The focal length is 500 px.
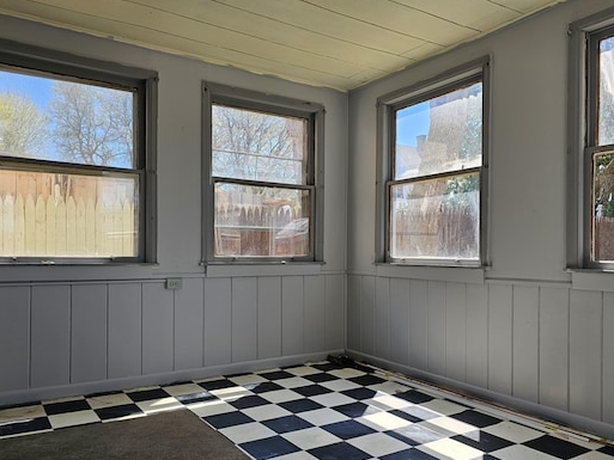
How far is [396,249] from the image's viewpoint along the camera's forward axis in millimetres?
4400

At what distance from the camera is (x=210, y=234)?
410 cm

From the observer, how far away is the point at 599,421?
2829 mm

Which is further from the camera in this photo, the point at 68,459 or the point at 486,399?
the point at 486,399

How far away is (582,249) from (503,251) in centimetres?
53

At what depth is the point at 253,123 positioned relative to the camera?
4.42m

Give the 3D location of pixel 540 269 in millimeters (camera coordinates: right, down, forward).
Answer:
(1475, 251, 3180)

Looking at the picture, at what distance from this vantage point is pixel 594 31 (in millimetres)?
3001

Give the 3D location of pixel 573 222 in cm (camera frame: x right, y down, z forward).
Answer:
(159, -4, 300)

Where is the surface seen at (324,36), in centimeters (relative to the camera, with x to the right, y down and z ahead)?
(13, -138, 361)

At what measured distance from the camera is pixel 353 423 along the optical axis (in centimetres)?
304

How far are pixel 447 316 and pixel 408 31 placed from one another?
2.07 meters

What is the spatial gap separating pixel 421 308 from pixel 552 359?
43.3 inches

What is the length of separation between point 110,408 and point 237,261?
1.52 m

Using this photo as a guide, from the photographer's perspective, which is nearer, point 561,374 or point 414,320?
point 561,374

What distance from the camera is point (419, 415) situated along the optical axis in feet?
10.5

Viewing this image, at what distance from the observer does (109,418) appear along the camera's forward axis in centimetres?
306

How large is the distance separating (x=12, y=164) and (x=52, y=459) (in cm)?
196

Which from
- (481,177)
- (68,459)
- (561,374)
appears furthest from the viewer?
(481,177)

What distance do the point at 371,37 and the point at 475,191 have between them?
134 cm

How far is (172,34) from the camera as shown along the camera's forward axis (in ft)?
11.8

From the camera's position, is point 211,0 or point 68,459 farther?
point 211,0

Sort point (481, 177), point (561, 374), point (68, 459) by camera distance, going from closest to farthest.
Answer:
point (68, 459) → point (561, 374) → point (481, 177)
